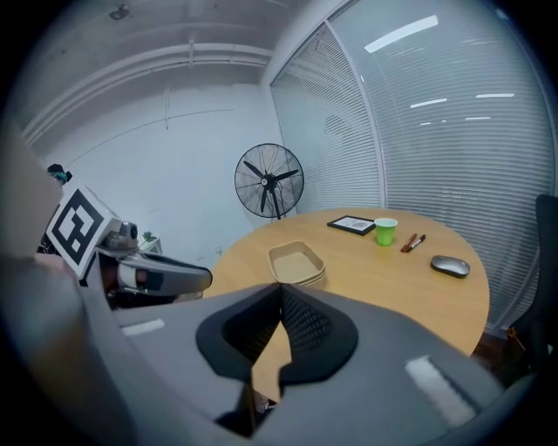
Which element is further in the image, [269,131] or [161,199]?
[269,131]

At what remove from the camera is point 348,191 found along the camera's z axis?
968 millimetres

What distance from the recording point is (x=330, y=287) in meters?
0.270

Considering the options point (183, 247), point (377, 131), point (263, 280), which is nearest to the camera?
point (263, 280)

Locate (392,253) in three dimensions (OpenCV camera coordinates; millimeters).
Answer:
(320, 97, 310)

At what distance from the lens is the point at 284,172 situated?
4.055 feet

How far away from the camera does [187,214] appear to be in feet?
4.322

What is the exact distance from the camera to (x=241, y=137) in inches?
55.63

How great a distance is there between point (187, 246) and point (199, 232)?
0.230 m

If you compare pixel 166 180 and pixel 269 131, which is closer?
pixel 166 180

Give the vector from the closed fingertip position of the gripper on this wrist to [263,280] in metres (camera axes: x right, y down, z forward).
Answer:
(-0.042, 0.112, 0.234)

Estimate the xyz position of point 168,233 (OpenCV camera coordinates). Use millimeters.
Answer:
(-1293, 144, 1242)

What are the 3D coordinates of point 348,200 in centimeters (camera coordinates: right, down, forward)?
(53.6, -15.9, 99.6)

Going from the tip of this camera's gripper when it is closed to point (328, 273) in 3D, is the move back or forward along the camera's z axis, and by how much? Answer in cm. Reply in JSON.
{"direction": "forward", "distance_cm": 20.9}

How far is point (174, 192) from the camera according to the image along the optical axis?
4.005ft

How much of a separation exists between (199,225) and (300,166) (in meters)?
1.279

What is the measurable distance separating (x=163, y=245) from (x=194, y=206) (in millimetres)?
600

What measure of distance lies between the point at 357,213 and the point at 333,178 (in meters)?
0.492

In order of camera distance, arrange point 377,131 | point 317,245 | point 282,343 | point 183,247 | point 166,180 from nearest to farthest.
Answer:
point 282,343 < point 317,245 < point 377,131 < point 166,180 < point 183,247

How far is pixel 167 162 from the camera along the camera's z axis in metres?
1.132

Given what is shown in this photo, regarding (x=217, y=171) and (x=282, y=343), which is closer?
(x=282, y=343)

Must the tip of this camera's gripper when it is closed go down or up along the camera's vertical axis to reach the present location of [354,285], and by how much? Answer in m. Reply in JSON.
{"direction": "down", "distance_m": 0.093}

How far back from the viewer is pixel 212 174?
4.496ft

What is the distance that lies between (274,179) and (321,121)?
26.72 inches

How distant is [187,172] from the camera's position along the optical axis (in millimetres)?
1252

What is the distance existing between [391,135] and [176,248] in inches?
85.81

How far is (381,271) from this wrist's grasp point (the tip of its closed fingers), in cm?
30.8
